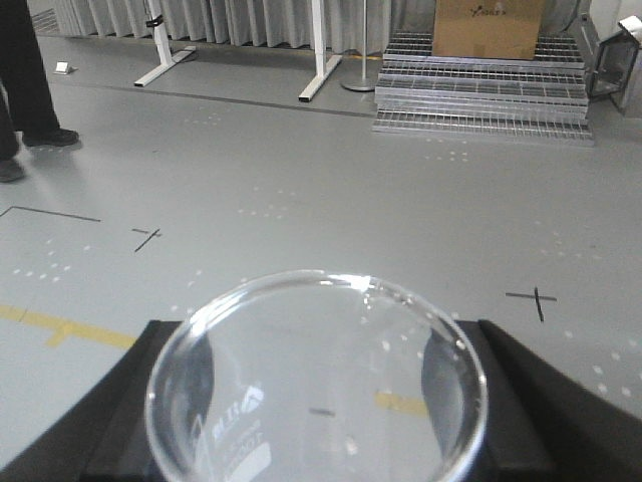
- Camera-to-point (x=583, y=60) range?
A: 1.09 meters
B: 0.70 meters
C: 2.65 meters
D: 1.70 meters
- C
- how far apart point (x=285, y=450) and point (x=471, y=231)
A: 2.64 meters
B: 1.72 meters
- B
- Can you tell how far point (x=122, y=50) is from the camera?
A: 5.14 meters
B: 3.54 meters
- B
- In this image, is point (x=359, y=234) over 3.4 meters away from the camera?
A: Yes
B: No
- B
